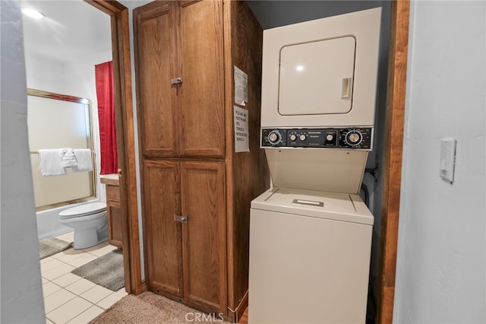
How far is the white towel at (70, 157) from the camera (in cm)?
305.1
